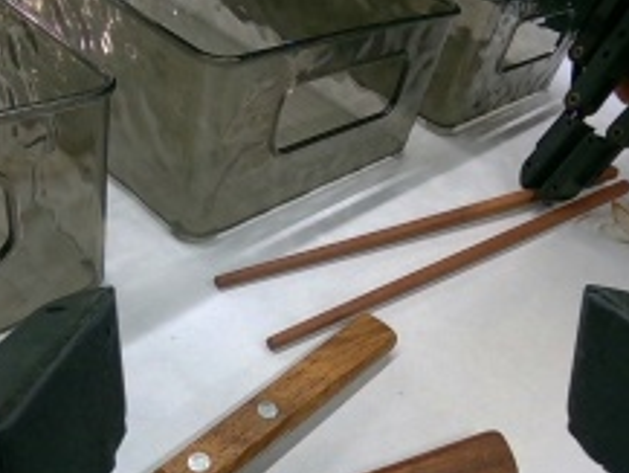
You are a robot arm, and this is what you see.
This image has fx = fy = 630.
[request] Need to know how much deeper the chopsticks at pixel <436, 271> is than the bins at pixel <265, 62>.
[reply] 51 mm.
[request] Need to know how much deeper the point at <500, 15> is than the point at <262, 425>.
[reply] 154 mm.
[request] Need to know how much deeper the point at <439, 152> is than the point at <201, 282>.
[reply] 120 mm.
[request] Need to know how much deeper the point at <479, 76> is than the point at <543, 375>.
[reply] 123 mm.
